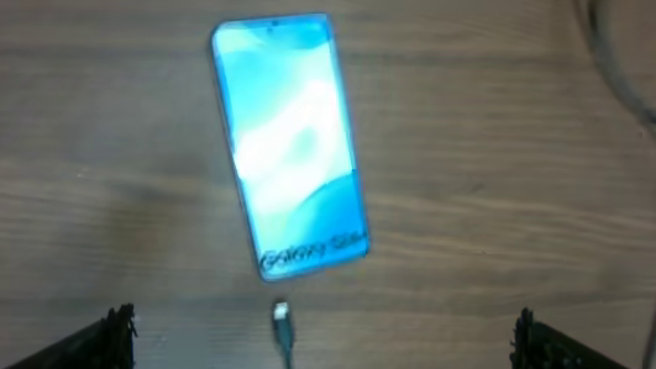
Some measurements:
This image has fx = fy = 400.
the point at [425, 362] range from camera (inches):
11.4
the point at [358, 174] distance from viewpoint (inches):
10.7
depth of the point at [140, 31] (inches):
9.2
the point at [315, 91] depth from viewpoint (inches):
10.1
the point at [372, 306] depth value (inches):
10.9
